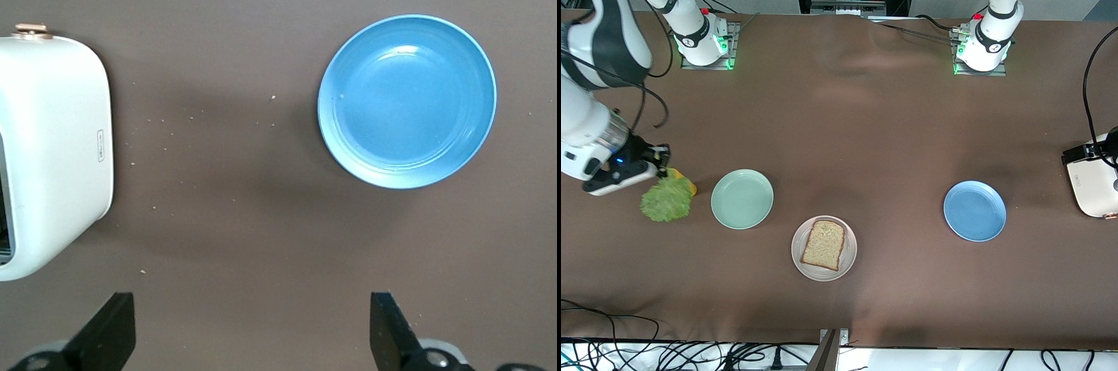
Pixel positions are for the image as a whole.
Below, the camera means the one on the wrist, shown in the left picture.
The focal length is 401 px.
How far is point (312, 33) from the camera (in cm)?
45.6
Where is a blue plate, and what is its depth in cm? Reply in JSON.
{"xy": [406, 100], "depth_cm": 46.6}
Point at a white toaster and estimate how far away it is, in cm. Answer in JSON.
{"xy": [37, 155], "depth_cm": 34.9}
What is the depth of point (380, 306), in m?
0.14
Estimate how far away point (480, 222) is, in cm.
51.2
